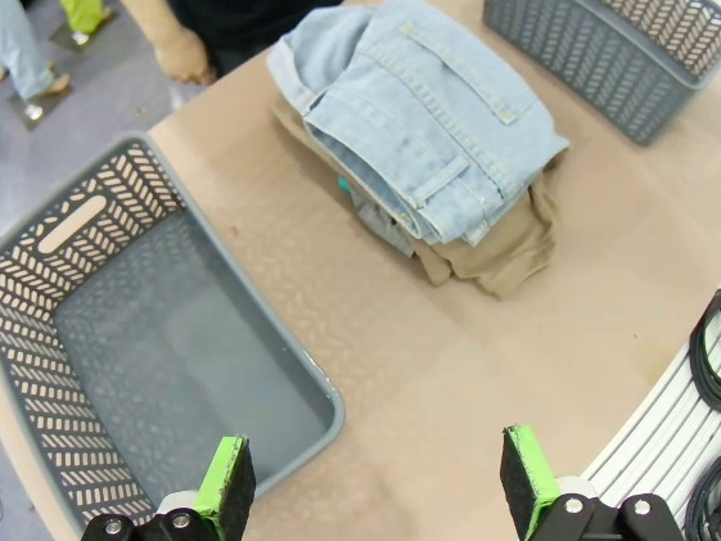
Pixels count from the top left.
<question>Where along the depth axis is the spot at (420, 204), counting from the camera (cm)?</question>
<answer>36.3 centimeters.</answer>
<question>How much distance separates the camera from the jeans near (428, 113) (cm)?</question>
<answer>37.5 centimeters.</answer>
<question>The spot at (495, 274) and the spot at (106, 539): which of them is farther from the lens?</question>
<answer>The spot at (495, 274).</answer>
<question>Is the spot at (49, 201) at less than 20 centimeters from the camera?</question>
<answer>No.</answer>
<question>How far would I have to move to get from the spot at (49, 201) to the jeans near (428, 113) in a straight line (cm)?</question>
<answer>33.8 centimeters.</answer>
<question>i need the depth for the spot at (391, 98)
Use cm.</question>
<answer>37.6 centimeters.</answer>
<question>How far does the spot at (617, 37) lie from the point of view of this shot (cm)?</question>
<answer>38.9 centimeters.</answer>
